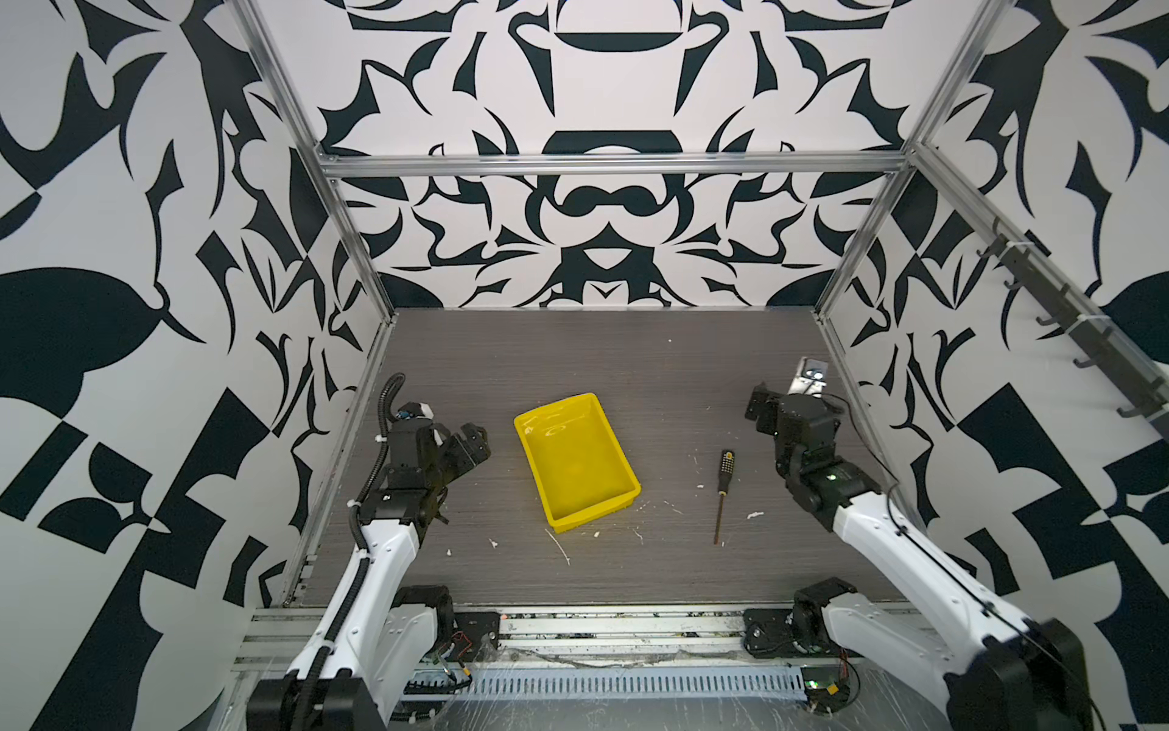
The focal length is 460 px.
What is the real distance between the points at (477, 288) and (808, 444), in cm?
90.9
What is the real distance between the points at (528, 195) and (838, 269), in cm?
79.6
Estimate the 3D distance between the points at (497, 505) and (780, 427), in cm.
55.3
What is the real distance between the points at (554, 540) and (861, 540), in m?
0.512
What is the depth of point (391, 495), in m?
0.595
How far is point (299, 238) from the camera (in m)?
0.917
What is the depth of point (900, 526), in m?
0.517
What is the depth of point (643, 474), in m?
0.947
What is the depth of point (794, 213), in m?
1.067
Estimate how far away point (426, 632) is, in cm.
62.6
